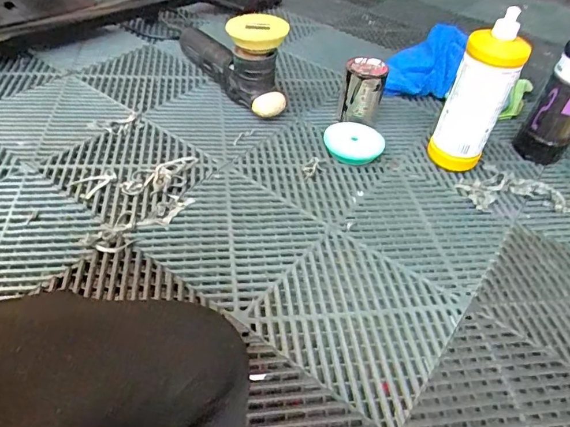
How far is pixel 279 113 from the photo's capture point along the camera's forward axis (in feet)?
2.667

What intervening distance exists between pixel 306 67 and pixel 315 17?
0.981 feet

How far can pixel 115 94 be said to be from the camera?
33.08 inches

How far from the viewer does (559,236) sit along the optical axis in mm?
660

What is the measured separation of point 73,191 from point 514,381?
59.7 cm

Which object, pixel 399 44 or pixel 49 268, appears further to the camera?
pixel 399 44

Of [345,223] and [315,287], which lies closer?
[315,287]

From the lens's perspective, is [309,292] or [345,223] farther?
[345,223]

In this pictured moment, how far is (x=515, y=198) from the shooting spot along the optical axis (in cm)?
71.5

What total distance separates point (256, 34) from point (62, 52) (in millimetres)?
433

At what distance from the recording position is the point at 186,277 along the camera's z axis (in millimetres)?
540

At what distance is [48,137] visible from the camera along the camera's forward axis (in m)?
0.714

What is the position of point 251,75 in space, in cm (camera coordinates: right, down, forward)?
(-5.6, -23.2, 76.1)

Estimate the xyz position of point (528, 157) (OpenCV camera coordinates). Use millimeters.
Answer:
(421, -96, 780)

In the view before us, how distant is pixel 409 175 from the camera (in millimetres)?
730

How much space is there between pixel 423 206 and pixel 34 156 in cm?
58.3

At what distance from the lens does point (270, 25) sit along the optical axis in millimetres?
724

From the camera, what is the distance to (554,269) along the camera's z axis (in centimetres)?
61.8

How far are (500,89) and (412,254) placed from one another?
0.272 metres

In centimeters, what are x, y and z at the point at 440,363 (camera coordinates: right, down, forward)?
(17.0, 16.4, 49.3)

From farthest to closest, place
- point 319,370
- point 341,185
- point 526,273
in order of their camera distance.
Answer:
point 341,185 > point 526,273 > point 319,370

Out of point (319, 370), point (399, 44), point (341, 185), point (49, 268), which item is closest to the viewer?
point (319, 370)

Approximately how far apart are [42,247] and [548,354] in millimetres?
609
